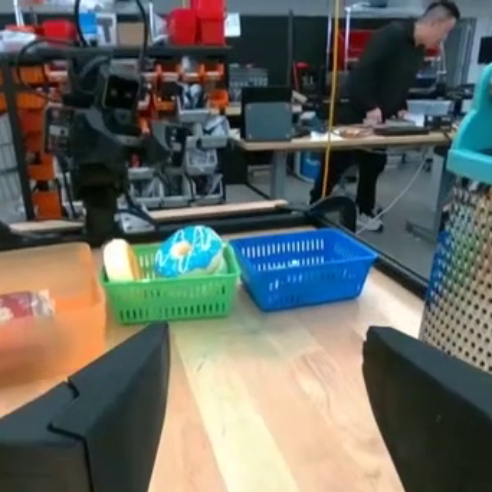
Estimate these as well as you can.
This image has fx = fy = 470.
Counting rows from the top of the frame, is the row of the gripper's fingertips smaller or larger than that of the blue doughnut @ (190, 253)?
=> Larger
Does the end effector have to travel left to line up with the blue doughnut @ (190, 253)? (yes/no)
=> Yes
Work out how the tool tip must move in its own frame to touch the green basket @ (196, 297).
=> Left 3.6 cm, down 16.1 cm, forward 36.8 cm
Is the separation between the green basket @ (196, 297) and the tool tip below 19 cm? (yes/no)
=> No
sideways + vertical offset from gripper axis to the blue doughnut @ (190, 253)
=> Left 4.3 cm, down 11.8 cm
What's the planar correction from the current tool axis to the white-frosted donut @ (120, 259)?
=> Left 12.0 cm, down 12.3 cm
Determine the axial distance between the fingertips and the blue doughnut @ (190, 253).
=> 38.7 cm
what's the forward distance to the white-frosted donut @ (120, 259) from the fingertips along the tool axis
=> 38.2 cm
